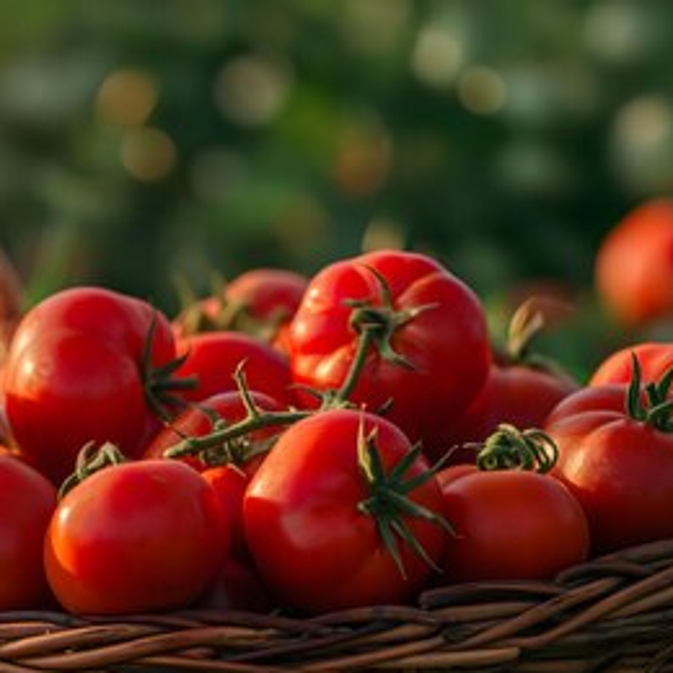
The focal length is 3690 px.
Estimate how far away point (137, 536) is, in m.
1.163
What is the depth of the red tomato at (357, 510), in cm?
116.9
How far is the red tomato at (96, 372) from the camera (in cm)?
126.0
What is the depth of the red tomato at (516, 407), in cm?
129.5
